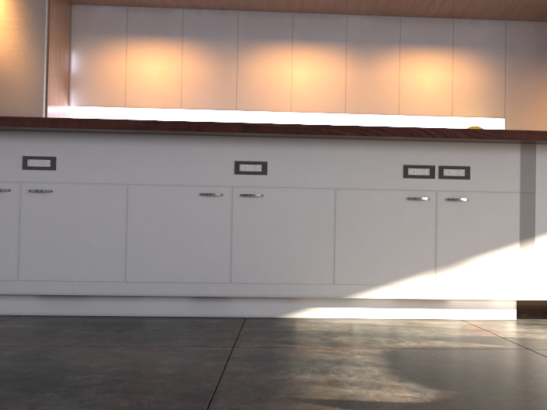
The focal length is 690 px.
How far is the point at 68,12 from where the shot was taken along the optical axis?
615 centimetres

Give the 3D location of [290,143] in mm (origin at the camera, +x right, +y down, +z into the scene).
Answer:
(89, -311, 3477)

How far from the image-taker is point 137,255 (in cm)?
345

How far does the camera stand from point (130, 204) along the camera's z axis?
3468 millimetres

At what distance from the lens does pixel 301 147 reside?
3475 millimetres

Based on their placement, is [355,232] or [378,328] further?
[355,232]

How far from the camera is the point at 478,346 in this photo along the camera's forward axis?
2560mm

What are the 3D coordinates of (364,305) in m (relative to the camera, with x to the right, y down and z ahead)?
(0.47, 0.52, 3.49)

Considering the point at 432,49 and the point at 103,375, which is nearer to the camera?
the point at 103,375

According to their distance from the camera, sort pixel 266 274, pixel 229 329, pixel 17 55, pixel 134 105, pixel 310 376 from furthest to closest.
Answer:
pixel 134 105 → pixel 17 55 → pixel 266 274 → pixel 229 329 → pixel 310 376

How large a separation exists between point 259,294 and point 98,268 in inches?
31.7

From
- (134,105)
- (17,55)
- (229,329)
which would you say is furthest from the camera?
(134,105)

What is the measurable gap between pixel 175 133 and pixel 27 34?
280 centimetres

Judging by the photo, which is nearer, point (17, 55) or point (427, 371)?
point (427, 371)

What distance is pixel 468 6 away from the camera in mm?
5882

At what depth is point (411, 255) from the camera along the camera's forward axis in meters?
3.44

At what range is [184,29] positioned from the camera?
20.4 ft

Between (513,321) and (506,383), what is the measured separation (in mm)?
1605

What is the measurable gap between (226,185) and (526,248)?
156 cm

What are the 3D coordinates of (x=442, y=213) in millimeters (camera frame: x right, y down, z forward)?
(860, 45, 3453)

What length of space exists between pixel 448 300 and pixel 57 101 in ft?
12.6

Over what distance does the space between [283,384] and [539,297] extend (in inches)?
81.0

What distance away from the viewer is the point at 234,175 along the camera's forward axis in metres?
3.47
